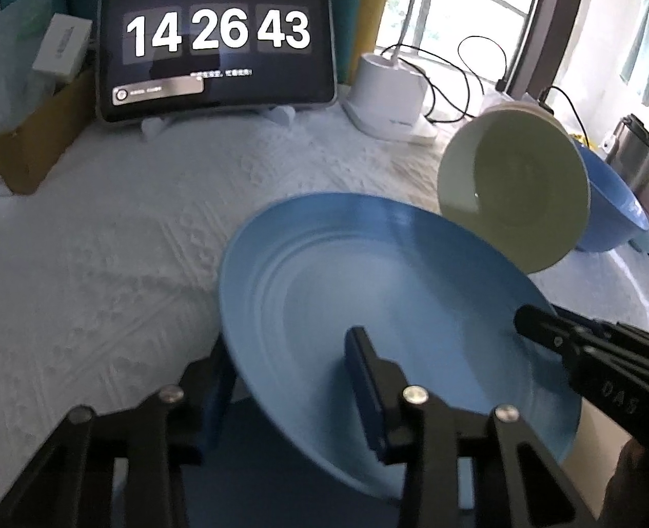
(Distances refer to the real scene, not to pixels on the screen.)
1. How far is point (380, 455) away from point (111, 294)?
15.7 centimeters
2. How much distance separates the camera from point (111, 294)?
14.6 centimeters
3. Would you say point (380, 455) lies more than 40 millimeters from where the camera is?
Yes
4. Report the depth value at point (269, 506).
10.1 centimeters
